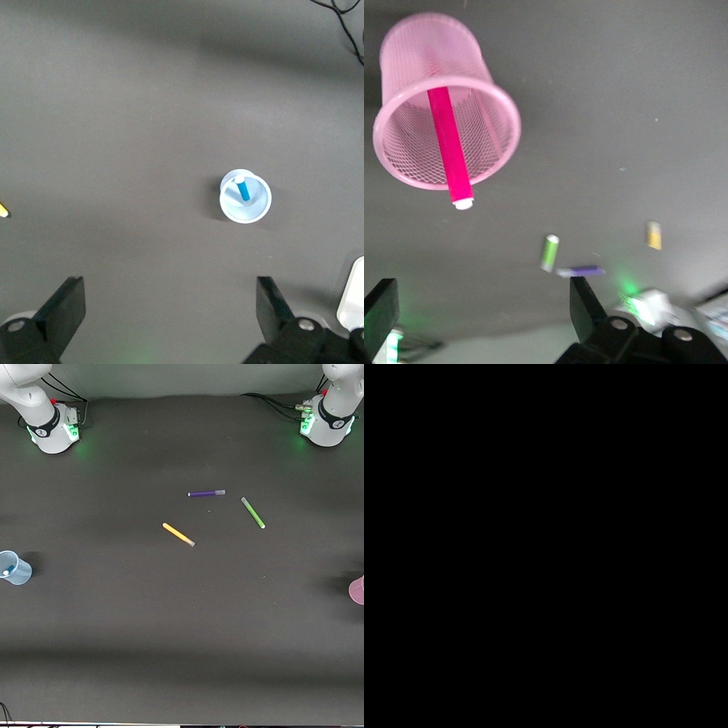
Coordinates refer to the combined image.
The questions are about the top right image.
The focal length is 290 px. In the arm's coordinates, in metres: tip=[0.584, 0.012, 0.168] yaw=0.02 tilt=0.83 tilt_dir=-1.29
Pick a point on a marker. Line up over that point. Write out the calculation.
Marker: pixel (448, 144)
Spot straight below the gripper: (462, 206)
Gap right in the image ≈ 0.001 m
Gap up in the image ≈ 0.035 m
Image right, in the arm's axes = (cos(yaw), sin(yaw)) = (cos(0.02), sin(0.02)) = (1.000, 0.020)
Image up, in the arm's axes = (-sin(yaw), cos(yaw)) = (-0.020, 1.000)
Move = gap right × image right + gap up × image up = 0.001 × (1.000, 0.020) + 0.035 × (-0.020, 1.000) = (0.000, 0.035) m
New position = tip + move = (0.584, 0.012) + (0.000, 0.035) = (0.584, 0.047) m
Length of the move = √(0.000² + 0.035²) = 0.035 m
Lined up already (within 0.02 m)? 0.035 ≥ 0.02, so no
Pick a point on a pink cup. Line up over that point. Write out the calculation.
Pink cup: pixel (479, 105)
Spot straight below the gripper: (462, 206)
Gap right in the image ≈ 0.032 m
Gap up in the image ≈ 0.024 m
Image right, in the arm's axes = (cos(yaw), sin(yaw)) = (cos(0.02), sin(0.02)) = (1.000, 0.020)
Image up, in the arm's axes = (-sin(yaw), cos(yaw)) = (-0.020, 1.000)
Move = gap right × image right + gap up × image up = 0.032 × (1.000, 0.020) + 0.024 × (-0.020, 1.000) = (0.032, 0.025) m
New position = tip + move = (0.584, 0.012) + (0.032, 0.025) = (0.616, 0.037) m
Length of the move = √(0.032² + 0.025²) = 0.041 m
Lined up already (within 0.02 m)? 0.041 ≥ 0.02, so no
